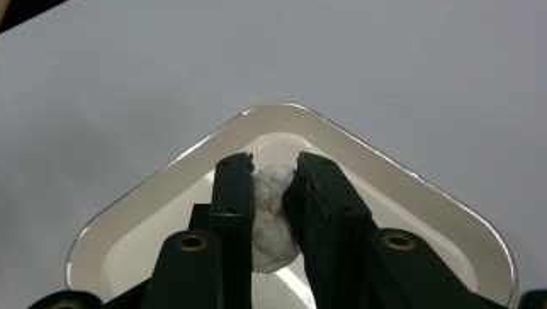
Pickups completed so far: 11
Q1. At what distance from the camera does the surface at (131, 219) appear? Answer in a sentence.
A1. I'd say 190 millimeters.

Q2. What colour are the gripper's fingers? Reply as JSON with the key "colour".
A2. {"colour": "black"}

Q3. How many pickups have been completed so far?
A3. 11 pickups

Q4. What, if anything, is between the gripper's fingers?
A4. A lumpy, rounded white object is between the gripper's fingers.

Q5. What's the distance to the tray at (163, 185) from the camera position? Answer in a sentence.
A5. It's about 195 millimeters away.

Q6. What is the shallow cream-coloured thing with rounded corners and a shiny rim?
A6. A tray

